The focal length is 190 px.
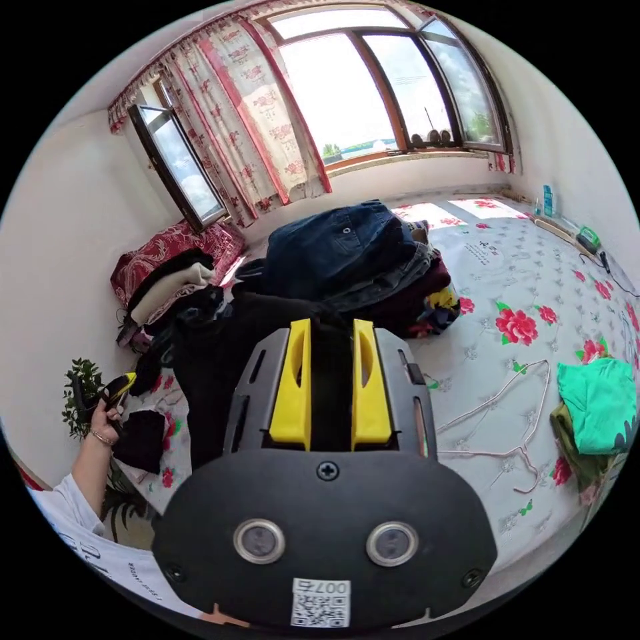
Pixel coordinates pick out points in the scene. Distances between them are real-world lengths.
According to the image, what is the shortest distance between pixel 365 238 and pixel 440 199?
143.4cm

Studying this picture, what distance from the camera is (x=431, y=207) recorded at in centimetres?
107.0

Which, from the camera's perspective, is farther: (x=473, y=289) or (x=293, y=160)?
(x=293, y=160)

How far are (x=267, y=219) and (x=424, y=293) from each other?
63.92 inches

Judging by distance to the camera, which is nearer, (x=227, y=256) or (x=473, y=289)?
(x=473, y=289)

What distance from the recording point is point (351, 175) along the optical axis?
48.55 inches

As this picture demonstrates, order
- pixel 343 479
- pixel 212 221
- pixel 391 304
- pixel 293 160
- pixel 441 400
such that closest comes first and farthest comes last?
1. pixel 343 479
2. pixel 441 400
3. pixel 391 304
4. pixel 293 160
5. pixel 212 221

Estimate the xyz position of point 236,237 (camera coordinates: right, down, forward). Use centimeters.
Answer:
(-83.0, -87.1, 161.5)

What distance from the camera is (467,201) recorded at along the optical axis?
3.308ft

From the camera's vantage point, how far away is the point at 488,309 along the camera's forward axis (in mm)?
425

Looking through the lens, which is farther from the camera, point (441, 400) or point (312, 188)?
point (312, 188)

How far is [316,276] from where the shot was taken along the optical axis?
0.393 metres

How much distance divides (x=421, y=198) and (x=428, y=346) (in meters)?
1.518

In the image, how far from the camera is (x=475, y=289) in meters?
0.489

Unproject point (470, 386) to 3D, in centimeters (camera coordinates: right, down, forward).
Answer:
(33.6, 13.4, 32.6)

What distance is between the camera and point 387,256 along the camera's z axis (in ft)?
1.134

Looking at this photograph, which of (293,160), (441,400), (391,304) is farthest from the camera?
(293,160)

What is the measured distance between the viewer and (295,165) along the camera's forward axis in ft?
3.707

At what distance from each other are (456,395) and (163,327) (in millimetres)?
986

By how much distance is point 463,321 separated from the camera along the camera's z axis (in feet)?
1.434

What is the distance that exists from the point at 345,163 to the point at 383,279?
1.578 meters

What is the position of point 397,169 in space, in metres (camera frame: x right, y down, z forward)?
(0.634, -1.293, 1.148)

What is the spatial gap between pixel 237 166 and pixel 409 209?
142.5 cm
